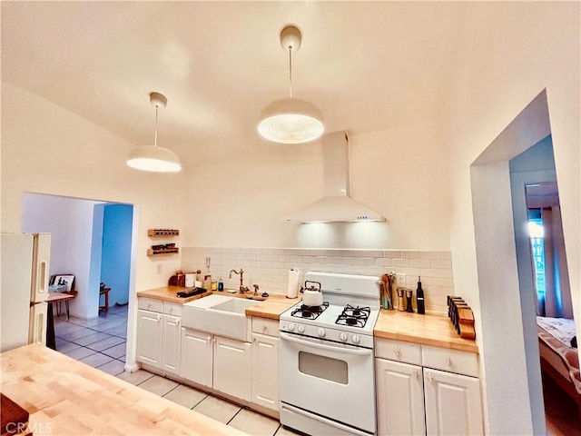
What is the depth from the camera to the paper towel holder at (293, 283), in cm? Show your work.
Opposite edges: (293, 268), (291, 298)
Real size across the view ≈ 34.8 cm
Apparent size = √((293 - 291)² + (298 - 268)²) = 30 px
Focal length ≈ 230 px
Distance from the camera = focal length × real size / apparent size = 230 × 34.8 / 30 = 266.8 cm
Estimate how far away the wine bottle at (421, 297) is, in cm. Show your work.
Opposite edges: (419, 276), (421, 314)
Real size across the view ≈ 35.0 cm
Apparent size = √((421 - 419)² + (314 - 276)²) = 38 px
Distance from the camera = focal length × real size / apparent size = 230 × 35.0 / 38 = 211.8 cm
